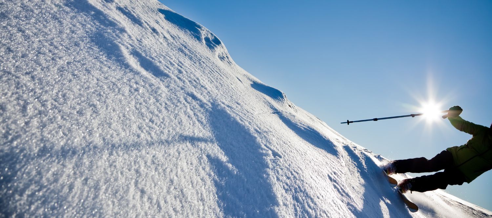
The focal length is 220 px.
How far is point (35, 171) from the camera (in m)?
0.672
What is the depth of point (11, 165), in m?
0.660
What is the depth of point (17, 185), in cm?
64.3
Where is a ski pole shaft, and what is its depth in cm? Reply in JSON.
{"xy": [389, 117], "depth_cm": 222.6}
